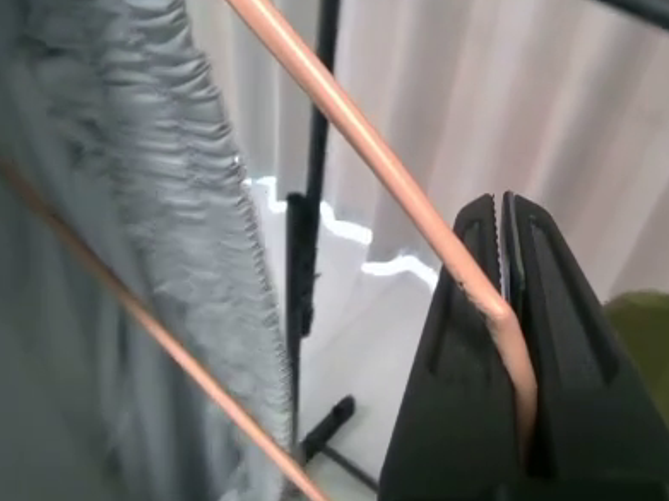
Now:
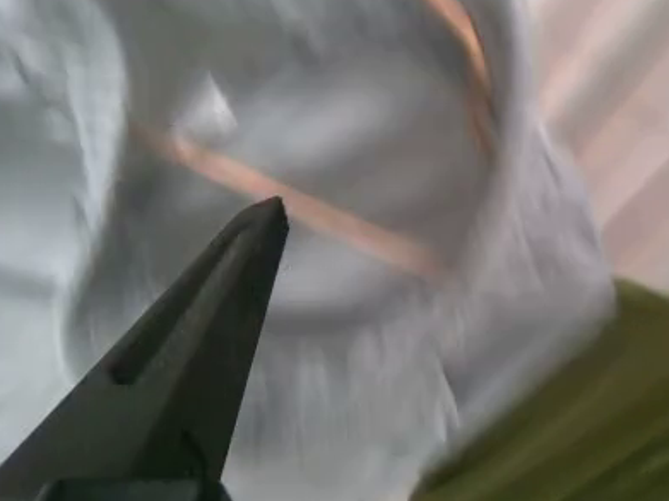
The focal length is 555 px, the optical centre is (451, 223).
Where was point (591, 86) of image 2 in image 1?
[592, 104]
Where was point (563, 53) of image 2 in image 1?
[557, 81]
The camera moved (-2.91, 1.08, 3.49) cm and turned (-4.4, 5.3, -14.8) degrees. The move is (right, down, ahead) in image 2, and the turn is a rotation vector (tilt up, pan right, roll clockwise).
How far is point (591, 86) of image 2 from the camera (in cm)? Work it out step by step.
Same point in image 1: (592, 104)
Lens distortion: small
Corrected for the turn = (592, 104) rotated by (4.4, -5.3, 14.8) degrees = (572, 96)
Parallax in x = 572 - 591 = -19 px
Pixels from centre = 572 - 451 = 121 px
Depth = (focal length * move right - pixels from centre * move ahead) / parallax = (555 * (-2.91) - 121 * 3.49) / (-19) = (-1615.05 - 422.29) / (-19) = -2037.34 / (-19) = 107.2 cm
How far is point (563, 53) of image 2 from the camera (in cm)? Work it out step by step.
Same point in image 1: (557, 81)
Lens distortion: small
Corrected for the turn = (557, 81) rotated by (4.4, -5.3, 14.8) degrees = (545, 63)
Parallax in x = 545 - 563 = -18 px
Pixels from centre = 545 - 451 = 94 px
Depth = (focal length * move right - pixels from centre * move ahead) / parallax = (555 * (-2.91) - 94 * 3.49) / (-18) = (-1615.05 - 328.06) / (-18) = -1943.11 / (-18) = 108.0 cm
